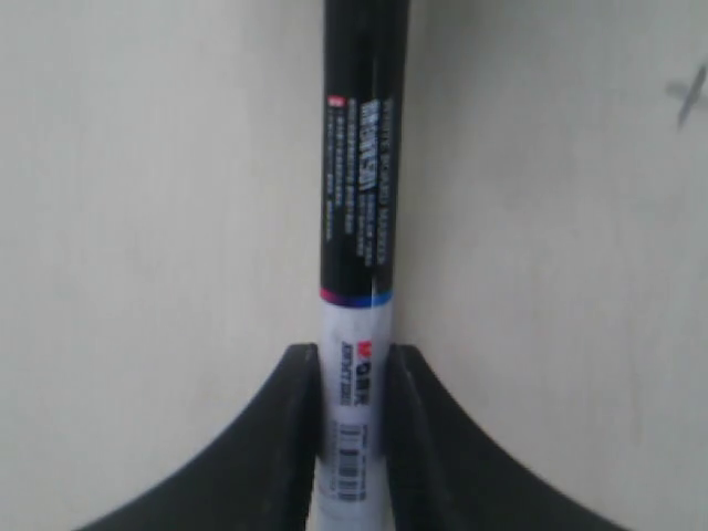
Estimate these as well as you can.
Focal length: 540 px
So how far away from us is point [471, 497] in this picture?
65 mm
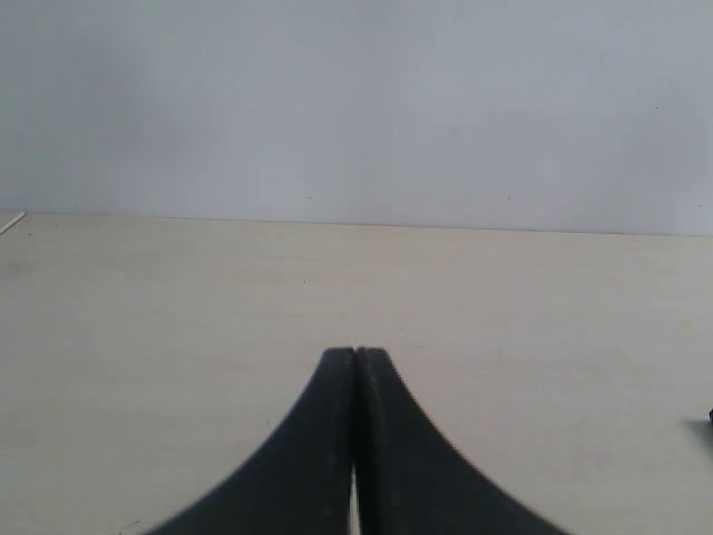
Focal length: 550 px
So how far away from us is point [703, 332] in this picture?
495 mm
